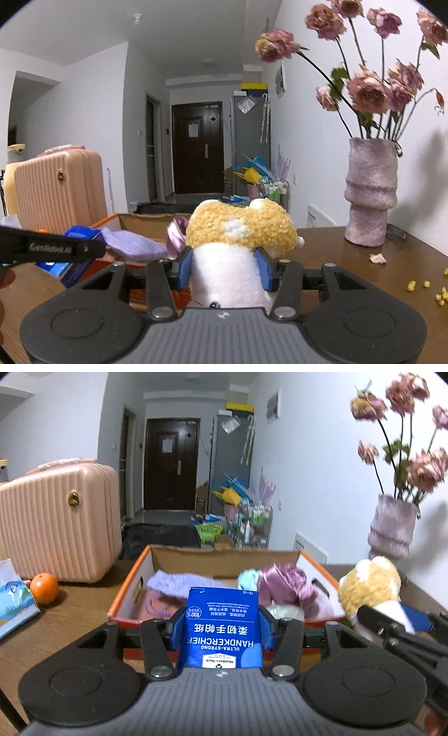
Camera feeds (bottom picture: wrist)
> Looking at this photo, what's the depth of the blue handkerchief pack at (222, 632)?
Approximately 4.8 in
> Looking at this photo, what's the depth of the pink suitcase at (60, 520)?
Approximately 11.5 in
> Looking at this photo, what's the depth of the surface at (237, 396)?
Approximately 108.1 in
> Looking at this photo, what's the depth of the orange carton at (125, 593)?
Approximately 10.0 in
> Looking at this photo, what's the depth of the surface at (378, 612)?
Approximately 5.4 in
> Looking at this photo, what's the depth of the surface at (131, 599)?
Approximately 10.7 in
